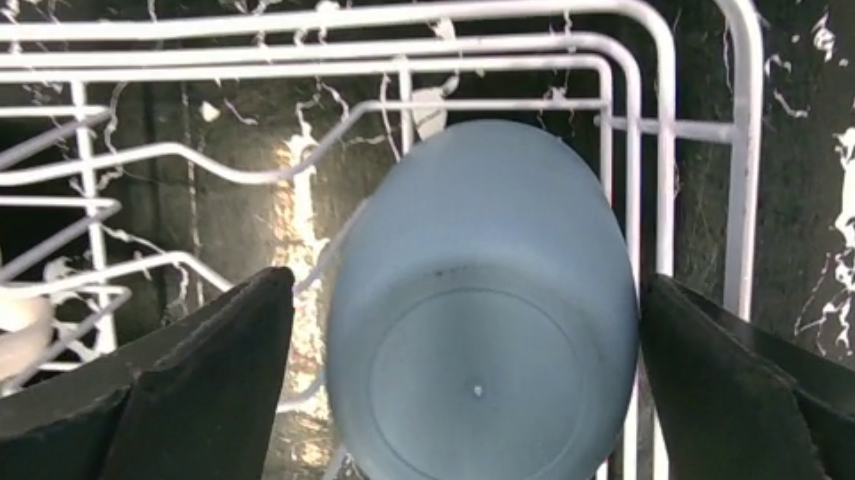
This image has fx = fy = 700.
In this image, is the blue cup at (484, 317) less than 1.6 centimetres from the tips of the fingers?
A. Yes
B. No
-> B
